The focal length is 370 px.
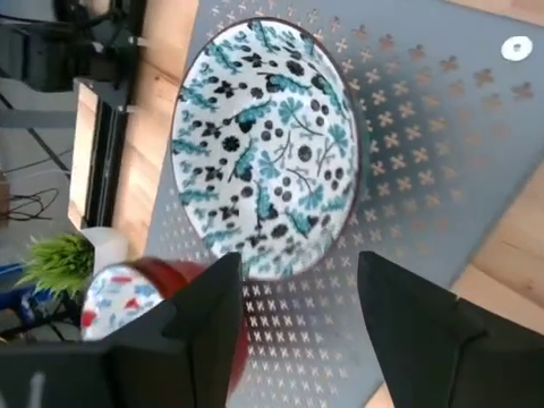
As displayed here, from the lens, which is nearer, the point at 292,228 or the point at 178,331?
the point at 178,331

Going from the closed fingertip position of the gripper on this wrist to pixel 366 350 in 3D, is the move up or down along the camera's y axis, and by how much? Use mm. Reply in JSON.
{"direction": "down", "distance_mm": 65}

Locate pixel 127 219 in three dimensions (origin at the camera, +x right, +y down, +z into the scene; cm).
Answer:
(-26.8, 2.9, 67.8)

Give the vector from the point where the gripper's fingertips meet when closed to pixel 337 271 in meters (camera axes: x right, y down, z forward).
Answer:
(0.029, 0.020, 0.107)

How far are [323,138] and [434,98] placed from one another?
57 mm

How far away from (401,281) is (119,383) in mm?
65

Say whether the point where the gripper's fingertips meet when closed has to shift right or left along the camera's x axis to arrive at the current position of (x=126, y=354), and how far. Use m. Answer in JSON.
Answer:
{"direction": "left", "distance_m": 0.025}

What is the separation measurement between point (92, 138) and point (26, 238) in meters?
3.137

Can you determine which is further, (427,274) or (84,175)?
(84,175)

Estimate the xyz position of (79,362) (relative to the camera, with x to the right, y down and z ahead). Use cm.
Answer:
(-1.8, 1.5, 3.4)

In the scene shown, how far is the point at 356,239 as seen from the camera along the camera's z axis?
0.206 m

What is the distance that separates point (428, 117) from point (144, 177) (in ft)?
1.749

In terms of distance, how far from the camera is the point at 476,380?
0.056m

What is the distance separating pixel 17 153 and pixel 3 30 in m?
2.937

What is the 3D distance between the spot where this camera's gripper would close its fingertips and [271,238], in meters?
0.089

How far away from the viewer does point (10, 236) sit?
3.177 meters

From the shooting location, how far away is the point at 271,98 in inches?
8.01

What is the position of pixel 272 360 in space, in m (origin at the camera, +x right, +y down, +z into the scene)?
(0.000, 0.112, 0.261)

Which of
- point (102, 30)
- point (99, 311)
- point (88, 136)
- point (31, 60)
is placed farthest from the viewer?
point (88, 136)

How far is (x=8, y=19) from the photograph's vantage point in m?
0.494

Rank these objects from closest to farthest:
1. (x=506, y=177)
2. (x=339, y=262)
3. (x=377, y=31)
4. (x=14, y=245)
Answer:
(x=506, y=177) < (x=377, y=31) < (x=339, y=262) < (x=14, y=245)

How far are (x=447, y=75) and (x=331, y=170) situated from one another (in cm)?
6.9

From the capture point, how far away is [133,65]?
0.573 meters

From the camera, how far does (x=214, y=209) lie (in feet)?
0.681

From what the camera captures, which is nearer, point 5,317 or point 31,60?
point 31,60

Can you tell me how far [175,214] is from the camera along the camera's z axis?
1.023 ft

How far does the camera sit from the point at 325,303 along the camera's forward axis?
225 mm
